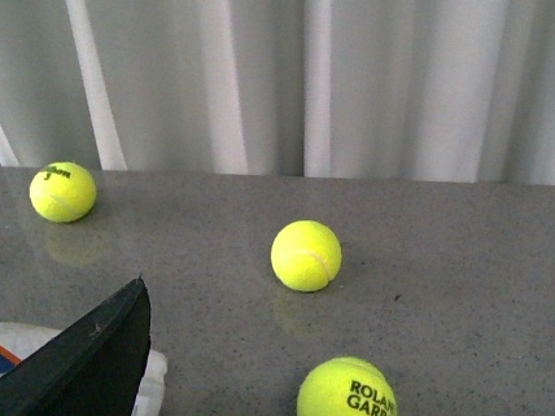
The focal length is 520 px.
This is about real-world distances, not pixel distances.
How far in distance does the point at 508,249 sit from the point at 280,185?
0.296 metres

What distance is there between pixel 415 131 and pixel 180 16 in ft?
1.095

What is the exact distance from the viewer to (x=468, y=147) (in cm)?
66.1

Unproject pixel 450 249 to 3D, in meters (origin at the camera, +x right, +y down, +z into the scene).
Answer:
(0.192, 0.046, 0.563)

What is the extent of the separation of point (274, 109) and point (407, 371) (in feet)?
1.242

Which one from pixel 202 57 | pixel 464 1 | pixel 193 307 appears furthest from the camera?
pixel 202 57

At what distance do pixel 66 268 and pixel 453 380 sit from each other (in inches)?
15.50

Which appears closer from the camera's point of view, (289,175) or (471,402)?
(471,402)

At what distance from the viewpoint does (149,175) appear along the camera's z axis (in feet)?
2.383

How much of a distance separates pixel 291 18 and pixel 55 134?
1.220 ft

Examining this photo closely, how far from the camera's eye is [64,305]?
0.508 metres

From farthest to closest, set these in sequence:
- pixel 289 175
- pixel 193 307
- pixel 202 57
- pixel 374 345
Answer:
pixel 289 175, pixel 202 57, pixel 193 307, pixel 374 345

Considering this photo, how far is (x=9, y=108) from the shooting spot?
69.0 centimetres

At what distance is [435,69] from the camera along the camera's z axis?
61.8cm

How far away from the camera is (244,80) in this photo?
0.629 meters

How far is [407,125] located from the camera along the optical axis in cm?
68.3

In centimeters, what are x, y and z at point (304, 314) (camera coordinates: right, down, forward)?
(2.5, 9.9, 48.7)

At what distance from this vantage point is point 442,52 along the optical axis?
0.602 metres

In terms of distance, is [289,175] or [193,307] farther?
[289,175]

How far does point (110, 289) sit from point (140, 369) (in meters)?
0.450

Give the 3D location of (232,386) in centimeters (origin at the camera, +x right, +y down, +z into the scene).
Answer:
(-3.5, 14.1, 41.9)

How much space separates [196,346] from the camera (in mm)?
458

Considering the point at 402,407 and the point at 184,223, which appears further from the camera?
the point at 184,223
